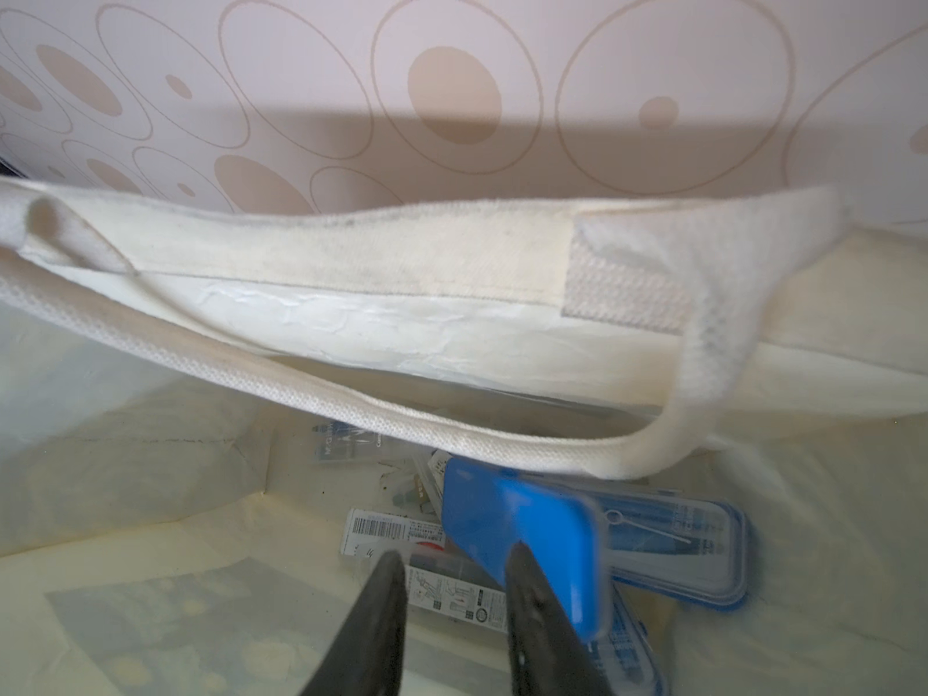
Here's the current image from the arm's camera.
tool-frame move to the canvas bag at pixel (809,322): right 2.6 inches; up 2.3 inches; forward 0.2 inches
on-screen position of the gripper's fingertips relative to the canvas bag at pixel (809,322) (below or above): below
